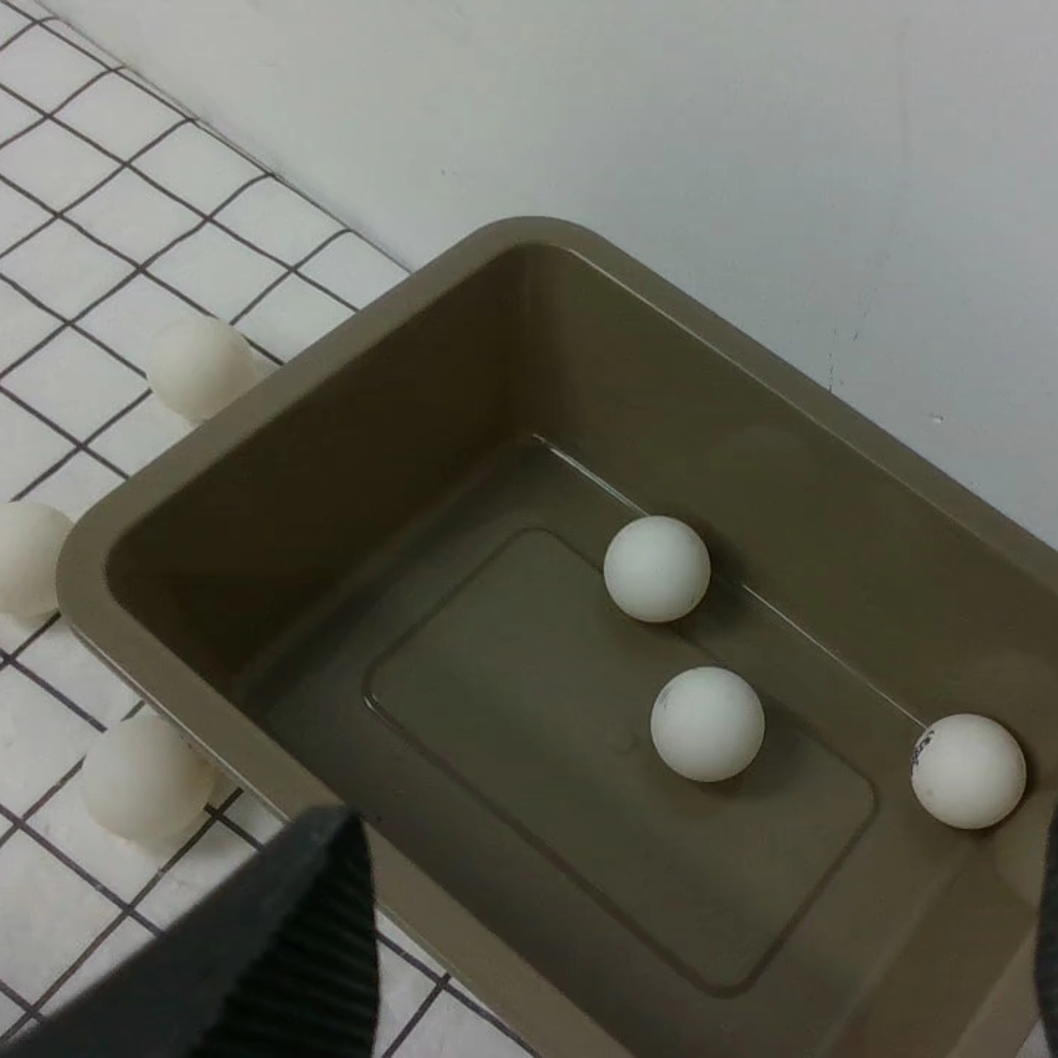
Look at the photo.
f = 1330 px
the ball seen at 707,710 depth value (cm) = 46
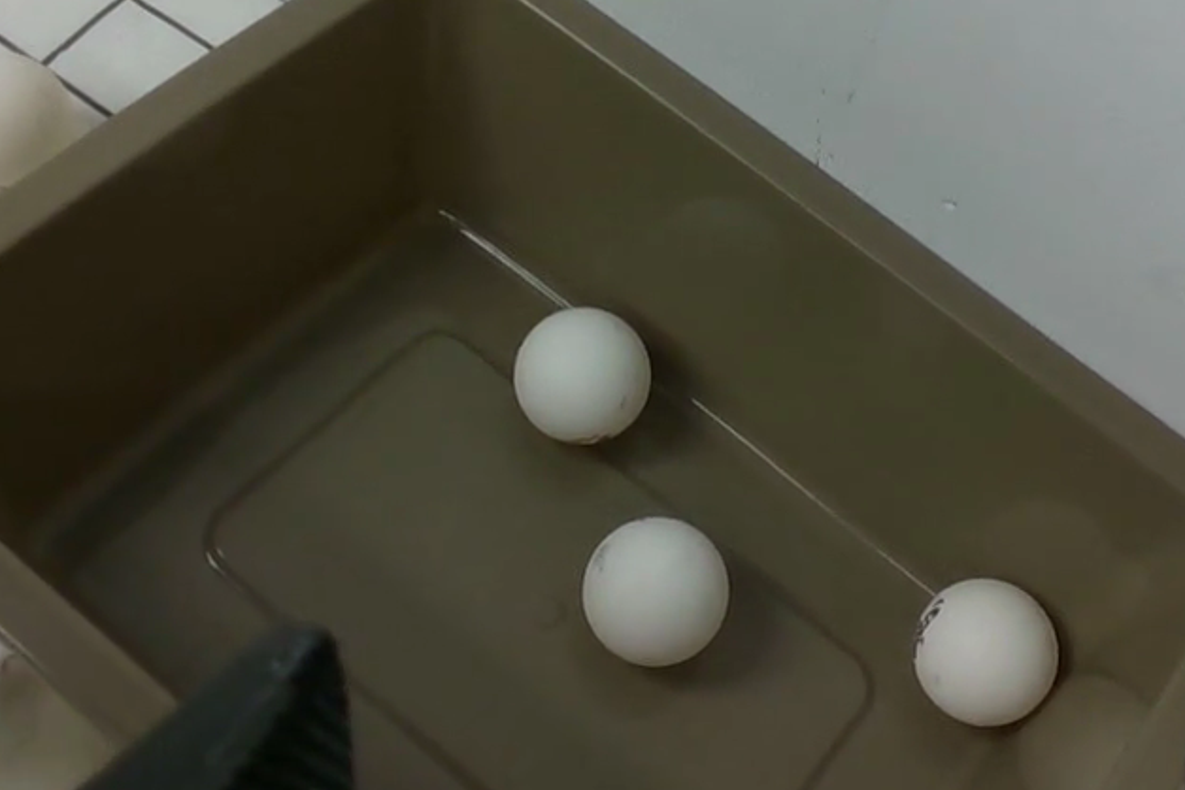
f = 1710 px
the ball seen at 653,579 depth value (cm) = 46
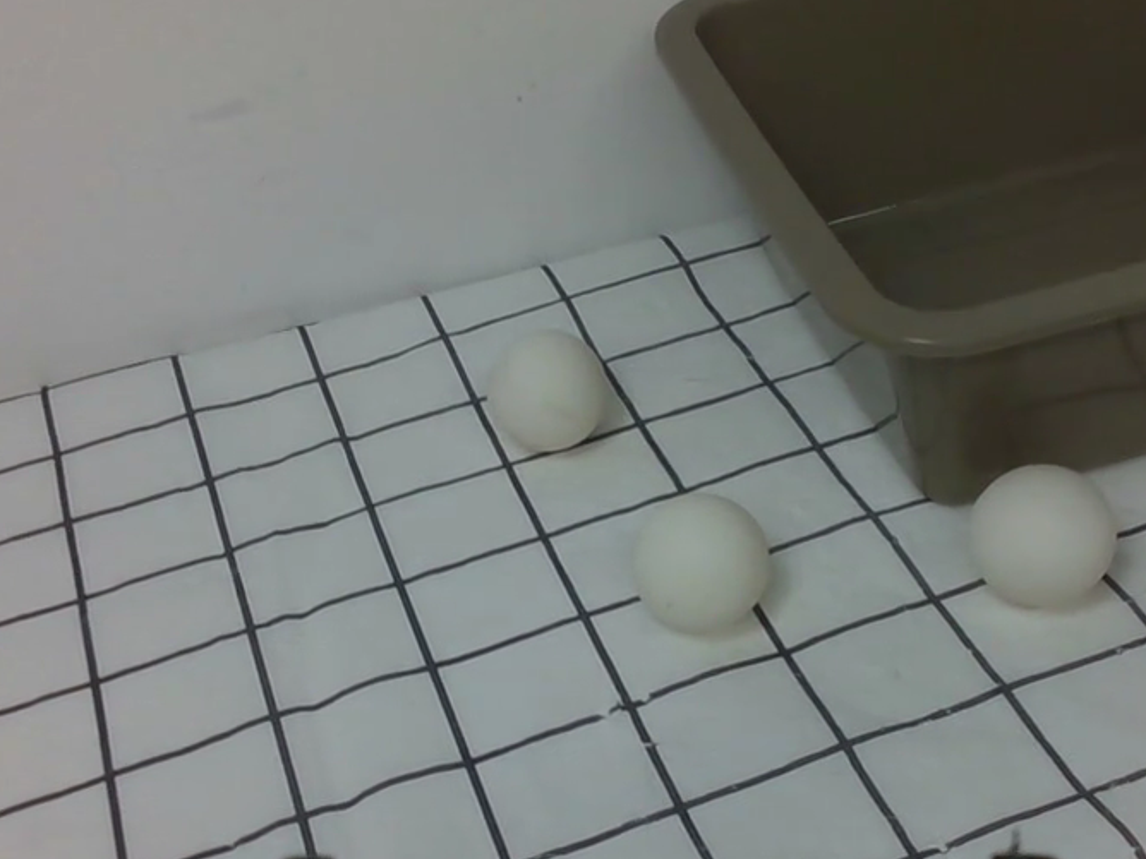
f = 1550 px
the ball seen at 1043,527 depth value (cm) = 43
